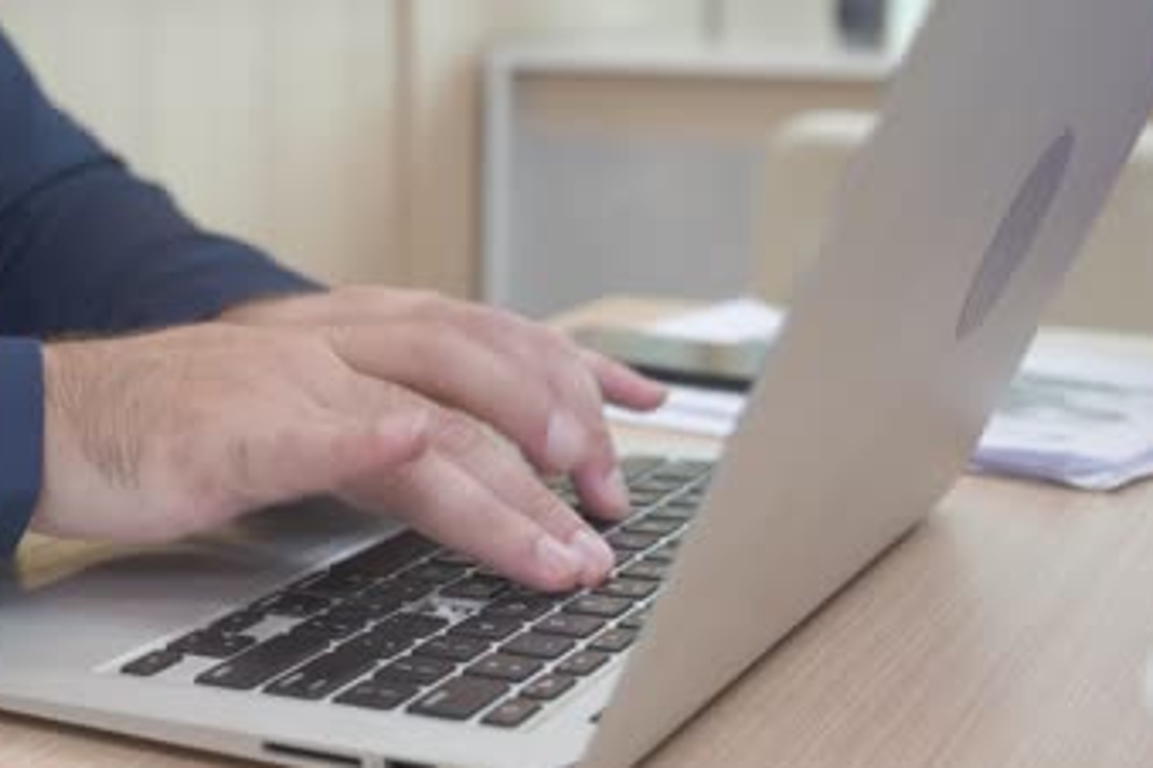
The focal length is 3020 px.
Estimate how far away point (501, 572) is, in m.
0.916
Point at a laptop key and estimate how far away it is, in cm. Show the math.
Pixel: (263, 660)
Opposite edges: (205, 684), (324, 640)
Apparent size = √((324 − 205)² + (684 − 640)²) = 127 px
Real size ≈ 3.5 cm
Distance = focal length × real size / apparent size = 3020 × 3.5 / 127 = 83.2 cm
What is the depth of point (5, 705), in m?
0.836
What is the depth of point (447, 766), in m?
0.770
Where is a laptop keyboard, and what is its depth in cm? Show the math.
Pixel: (447, 623)
Opposite edges: (120, 671), (664, 569)
Apparent size = √((664 − 120)² + (671 − 569)²) = 553 px
Real size ≈ 15.9 cm
Distance = focal length × real size / apparent size = 3020 × 15.9 / 553 = 86.8 cm
